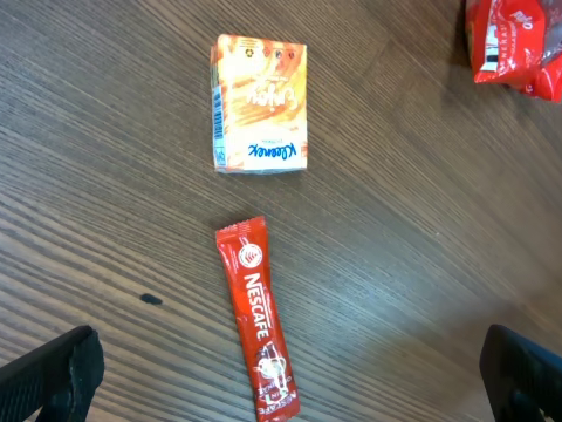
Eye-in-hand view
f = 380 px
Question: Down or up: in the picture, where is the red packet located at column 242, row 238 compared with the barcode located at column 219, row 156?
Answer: down

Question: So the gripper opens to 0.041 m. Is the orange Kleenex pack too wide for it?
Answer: yes

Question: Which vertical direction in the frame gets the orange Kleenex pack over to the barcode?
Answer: down

